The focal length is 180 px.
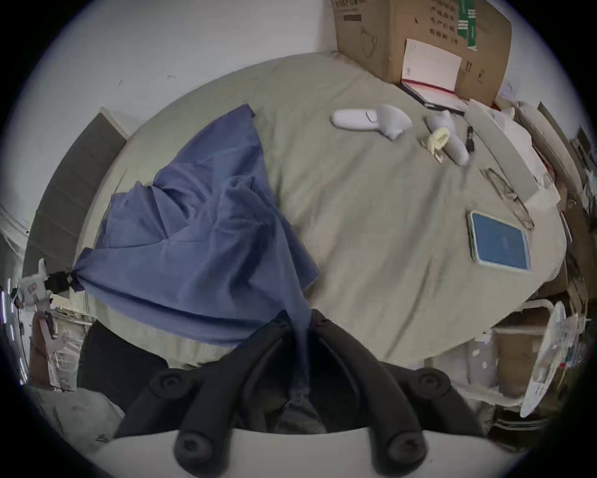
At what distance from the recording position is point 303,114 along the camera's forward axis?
0.944 ft

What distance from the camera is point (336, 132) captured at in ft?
0.828

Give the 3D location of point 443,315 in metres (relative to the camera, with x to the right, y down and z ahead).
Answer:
(0.151, 0.079, 0.131)

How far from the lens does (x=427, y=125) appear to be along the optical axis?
0.777 feet

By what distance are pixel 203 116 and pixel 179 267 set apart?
0.454 m

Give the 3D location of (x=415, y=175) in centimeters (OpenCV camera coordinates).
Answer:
(16.1, -8.8, 19.9)

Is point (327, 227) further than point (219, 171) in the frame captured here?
No

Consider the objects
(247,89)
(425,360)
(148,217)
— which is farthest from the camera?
(247,89)

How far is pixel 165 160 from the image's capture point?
1.085 ft

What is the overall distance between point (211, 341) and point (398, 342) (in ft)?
0.665

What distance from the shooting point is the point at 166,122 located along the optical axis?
1.620 ft

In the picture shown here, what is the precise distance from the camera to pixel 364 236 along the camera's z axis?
0.181 metres

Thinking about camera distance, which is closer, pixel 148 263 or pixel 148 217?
pixel 148 263

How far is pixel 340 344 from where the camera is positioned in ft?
0.221

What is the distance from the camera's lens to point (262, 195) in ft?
0.703

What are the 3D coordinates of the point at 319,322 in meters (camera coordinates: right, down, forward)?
(0.011, 0.044, 0.088)

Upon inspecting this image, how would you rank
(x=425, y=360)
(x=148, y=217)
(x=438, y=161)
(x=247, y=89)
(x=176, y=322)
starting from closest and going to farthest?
(x=425, y=360), (x=176, y=322), (x=438, y=161), (x=148, y=217), (x=247, y=89)

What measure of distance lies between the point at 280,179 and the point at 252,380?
0.223 metres

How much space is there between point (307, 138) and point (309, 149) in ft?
0.089

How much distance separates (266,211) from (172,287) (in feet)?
0.531

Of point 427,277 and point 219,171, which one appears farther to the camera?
point 219,171

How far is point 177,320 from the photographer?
178 mm

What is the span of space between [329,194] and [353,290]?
0.114 meters
